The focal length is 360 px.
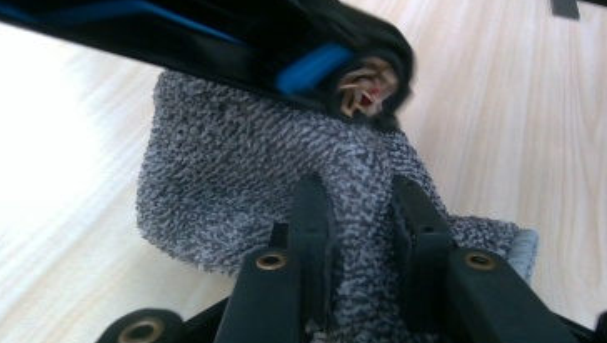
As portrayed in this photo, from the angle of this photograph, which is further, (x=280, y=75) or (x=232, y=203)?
(x=232, y=203)

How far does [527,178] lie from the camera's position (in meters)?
0.193

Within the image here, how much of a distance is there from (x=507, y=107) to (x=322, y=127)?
0.614 ft

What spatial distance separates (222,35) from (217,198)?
0.169 ft

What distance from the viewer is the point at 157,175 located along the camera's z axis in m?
0.111

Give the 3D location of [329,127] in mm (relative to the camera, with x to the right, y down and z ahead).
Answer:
(7, -11, 93)

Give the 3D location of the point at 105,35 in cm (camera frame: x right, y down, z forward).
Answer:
(-3.4, -2.4, 6.5)

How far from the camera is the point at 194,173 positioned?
107 millimetres

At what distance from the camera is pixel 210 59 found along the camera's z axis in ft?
0.243

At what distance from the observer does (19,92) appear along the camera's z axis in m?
0.219

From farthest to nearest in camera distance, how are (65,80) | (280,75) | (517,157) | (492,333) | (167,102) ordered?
(65,80) → (517,157) → (167,102) → (280,75) → (492,333)

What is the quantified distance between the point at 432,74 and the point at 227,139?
0.190m

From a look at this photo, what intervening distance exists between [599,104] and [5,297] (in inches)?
13.50

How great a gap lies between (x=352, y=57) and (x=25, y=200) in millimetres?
174

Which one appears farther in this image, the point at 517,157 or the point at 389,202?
the point at 517,157

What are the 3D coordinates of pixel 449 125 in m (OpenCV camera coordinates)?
(0.088, -0.028, 0.215)

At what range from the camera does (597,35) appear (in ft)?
0.936

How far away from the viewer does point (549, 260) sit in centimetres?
16.3

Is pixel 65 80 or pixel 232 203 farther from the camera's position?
pixel 65 80

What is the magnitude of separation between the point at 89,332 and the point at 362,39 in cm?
14.5

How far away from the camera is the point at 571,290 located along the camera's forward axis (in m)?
0.155

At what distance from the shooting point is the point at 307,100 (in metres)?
0.087

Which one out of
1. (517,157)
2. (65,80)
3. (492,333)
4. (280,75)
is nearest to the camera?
(492,333)
